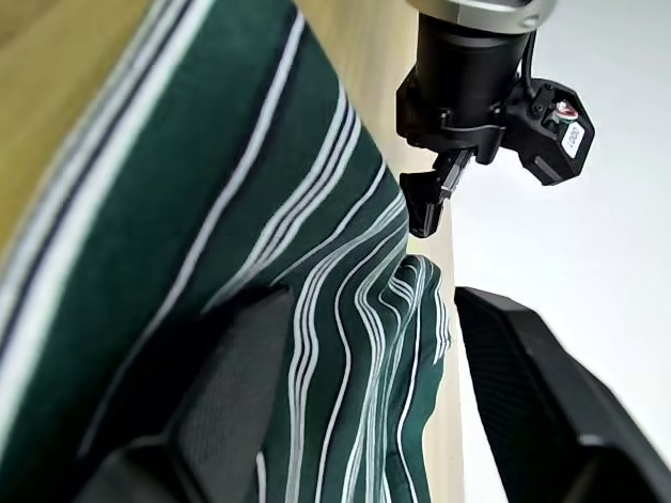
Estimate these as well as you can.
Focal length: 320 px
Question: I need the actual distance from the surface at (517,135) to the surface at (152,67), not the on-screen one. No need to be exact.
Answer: The 3D distance between the surface at (517,135) and the surface at (152,67) comes to 211mm.

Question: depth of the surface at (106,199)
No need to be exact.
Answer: The z-distance from the camera to the surface at (106,199) is 63mm.

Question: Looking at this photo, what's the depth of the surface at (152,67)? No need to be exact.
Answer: The surface at (152,67) is at a depth of 68mm.

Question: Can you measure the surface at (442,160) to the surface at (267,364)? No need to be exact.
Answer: The segment joining the surface at (442,160) and the surface at (267,364) has a length of 189mm.

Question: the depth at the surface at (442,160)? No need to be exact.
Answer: As far as I can tell, the surface at (442,160) is 222mm from the camera.

